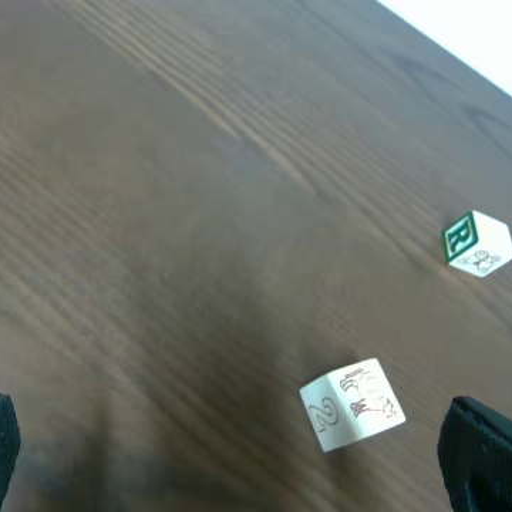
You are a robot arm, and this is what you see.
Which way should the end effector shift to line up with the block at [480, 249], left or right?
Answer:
That's right.
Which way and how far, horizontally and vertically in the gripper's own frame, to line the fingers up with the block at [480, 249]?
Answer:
It's 16.8 cm to the right and 5.8 cm down in the gripper's frame.
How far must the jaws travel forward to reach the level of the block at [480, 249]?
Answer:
That'd be 20.4 cm.
